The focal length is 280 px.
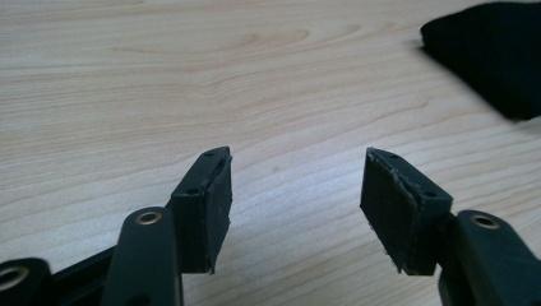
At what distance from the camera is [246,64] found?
0.616 ft

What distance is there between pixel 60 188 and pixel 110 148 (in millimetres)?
27

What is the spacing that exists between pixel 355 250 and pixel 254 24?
0.588 feet

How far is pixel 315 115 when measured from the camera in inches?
6.65

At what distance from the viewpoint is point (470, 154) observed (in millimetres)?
166

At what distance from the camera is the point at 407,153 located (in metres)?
0.160

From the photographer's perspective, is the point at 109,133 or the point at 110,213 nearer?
the point at 110,213

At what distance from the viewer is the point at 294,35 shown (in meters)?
0.216

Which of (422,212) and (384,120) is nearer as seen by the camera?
(422,212)

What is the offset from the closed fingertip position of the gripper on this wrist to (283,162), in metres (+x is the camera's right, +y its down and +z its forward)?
(-0.003, -0.003, 0.032)

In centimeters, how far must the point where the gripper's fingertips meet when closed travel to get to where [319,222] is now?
3.2

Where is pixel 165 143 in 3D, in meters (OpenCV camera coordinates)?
(-0.055, -0.005, 0.143)

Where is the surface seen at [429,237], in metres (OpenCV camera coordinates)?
(0.040, 0.021, 0.069)

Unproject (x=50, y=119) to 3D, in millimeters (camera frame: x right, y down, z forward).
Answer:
(-115, -18, 143)

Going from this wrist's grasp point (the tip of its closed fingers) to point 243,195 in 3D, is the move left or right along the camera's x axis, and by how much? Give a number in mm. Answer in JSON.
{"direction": "left", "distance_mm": 23}

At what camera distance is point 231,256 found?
0.379 feet

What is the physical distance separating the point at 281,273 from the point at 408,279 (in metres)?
0.056

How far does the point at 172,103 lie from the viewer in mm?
160

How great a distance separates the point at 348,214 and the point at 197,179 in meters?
0.084

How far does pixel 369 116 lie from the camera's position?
6.84 inches

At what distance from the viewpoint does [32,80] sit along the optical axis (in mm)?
156

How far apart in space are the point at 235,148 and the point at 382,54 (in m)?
0.147

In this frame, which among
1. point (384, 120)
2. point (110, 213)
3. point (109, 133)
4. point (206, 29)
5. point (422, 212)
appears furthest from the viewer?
point (206, 29)

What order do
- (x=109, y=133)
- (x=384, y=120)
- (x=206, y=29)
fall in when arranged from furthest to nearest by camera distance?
(x=206, y=29) → (x=384, y=120) → (x=109, y=133)

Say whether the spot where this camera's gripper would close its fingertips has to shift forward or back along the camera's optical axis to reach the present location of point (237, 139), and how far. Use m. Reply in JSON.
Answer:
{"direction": "forward", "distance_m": 0.037}

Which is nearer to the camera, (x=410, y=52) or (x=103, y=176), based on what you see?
(x=103, y=176)

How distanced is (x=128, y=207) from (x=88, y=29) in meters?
0.141
